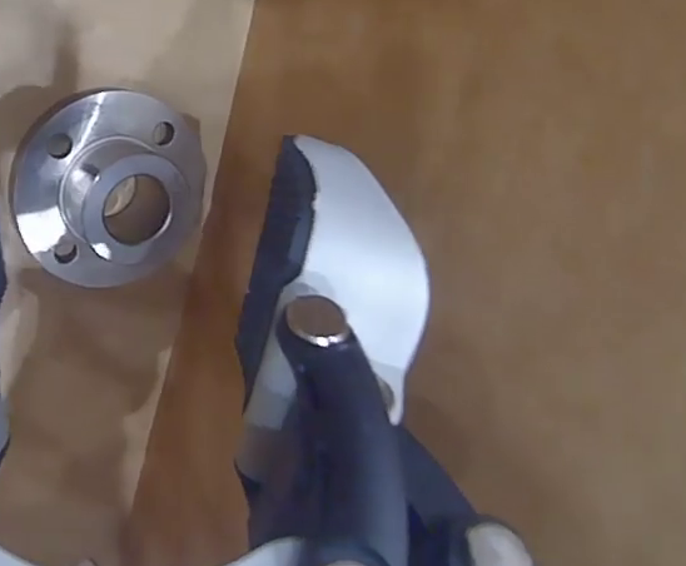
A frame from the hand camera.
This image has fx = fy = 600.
Roughly how much farther back than pixel 542,353 is pixel 298,98, in inches? Tell me briefly.
Answer: Pixel 298,98 is 1.6 inches farther back.
Where along the depth axis is pixel 25,236, counting from the camera, in inches? Tell me briefly.
Answer: About 5.4 inches.
How far into the scene is pixel 178,11, counting from the camera, in inches? Tell me briefly.
Answer: 6.1 inches, roughly.
Find the real distance, not the image one, between pixel 18,112 and pixel 103,205. Use inches. Tell me briefly.
Answer: Roughly 1.3 inches in a straight line.
